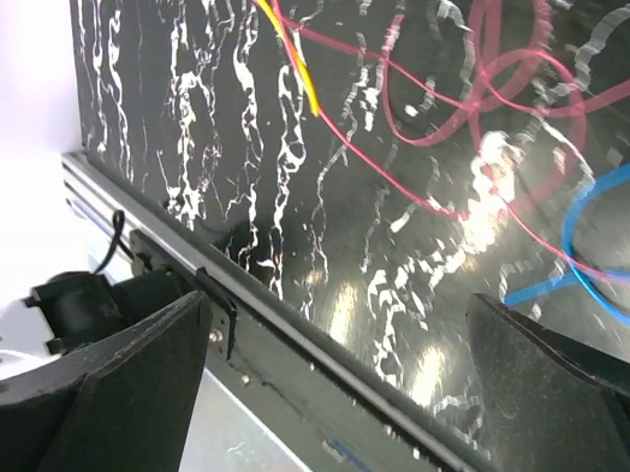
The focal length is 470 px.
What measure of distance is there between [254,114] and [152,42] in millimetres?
157

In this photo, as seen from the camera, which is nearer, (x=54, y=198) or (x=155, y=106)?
(x=155, y=106)

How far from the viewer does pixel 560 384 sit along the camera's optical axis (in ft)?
0.27

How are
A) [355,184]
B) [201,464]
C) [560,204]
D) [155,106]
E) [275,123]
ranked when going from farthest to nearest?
1. [201,464]
2. [155,106]
3. [275,123]
4. [355,184]
5. [560,204]

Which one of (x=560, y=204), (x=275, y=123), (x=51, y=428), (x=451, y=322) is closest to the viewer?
(x=51, y=428)

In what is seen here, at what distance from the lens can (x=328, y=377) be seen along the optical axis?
0.41 meters

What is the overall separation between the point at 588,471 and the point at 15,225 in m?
0.79

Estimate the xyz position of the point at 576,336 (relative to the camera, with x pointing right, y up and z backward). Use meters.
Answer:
(0.142, -0.055, -0.245)

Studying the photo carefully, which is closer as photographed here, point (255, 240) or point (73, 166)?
point (255, 240)

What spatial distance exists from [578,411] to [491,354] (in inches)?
1.85

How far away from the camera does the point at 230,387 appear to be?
1.717 ft

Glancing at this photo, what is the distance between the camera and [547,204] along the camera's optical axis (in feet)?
0.78

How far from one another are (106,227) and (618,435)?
674 mm

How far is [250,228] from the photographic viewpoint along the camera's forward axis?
16.80 inches

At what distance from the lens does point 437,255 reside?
0.29 metres

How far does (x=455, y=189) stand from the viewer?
0.899 feet

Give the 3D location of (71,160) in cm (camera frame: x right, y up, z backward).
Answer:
(-34.5, 10.8, -68.7)

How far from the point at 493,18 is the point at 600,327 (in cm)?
16.8

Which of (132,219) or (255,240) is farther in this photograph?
(132,219)

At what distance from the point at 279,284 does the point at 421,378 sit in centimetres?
15.0

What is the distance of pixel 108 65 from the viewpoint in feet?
1.73

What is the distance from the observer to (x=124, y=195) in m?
0.59

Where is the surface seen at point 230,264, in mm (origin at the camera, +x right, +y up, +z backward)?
(-83, -28, -469)
